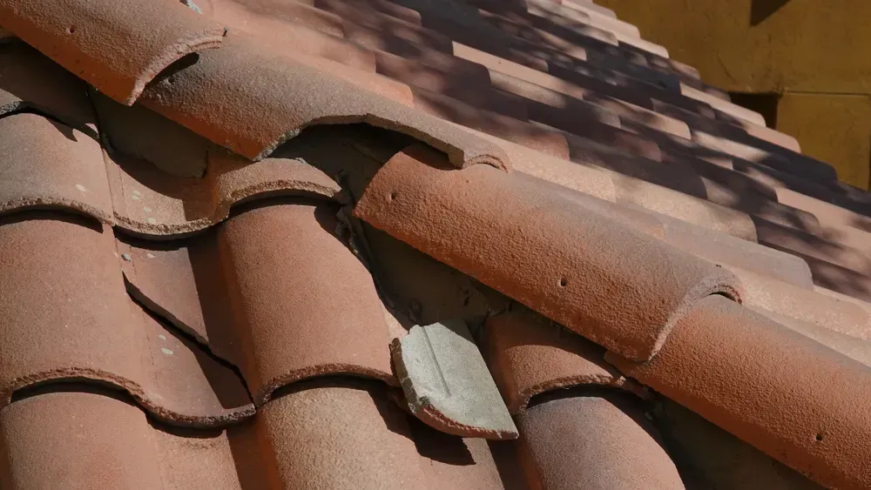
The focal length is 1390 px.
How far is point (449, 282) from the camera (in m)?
1.379
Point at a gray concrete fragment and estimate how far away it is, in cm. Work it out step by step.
Pixel: (450, 382)
Opposite edges: (408, 332), (499, 439)
Span in the image = sqrt((499 - 408)**2 + (439 - 332)**2) = 140 px
Real span ~ 12.8 cm
Depth = focal length * real span / span in the image = 1390 * 12.8 / 140 = 127.1 cm
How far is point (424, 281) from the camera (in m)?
1.383
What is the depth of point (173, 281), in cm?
134.3
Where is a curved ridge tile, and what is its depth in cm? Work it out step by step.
Pixel: (542, 251)
Opposite edges: (372, 180), (738, 298)
Span in the image = sqrt((738 - 372)**2 + (298 - 180)**2) = 385 px
Real span ~ 36.9 cm
Depth = focal length * real span / span in the image = 1390 * 36.9 / 385 = 133.2 cm
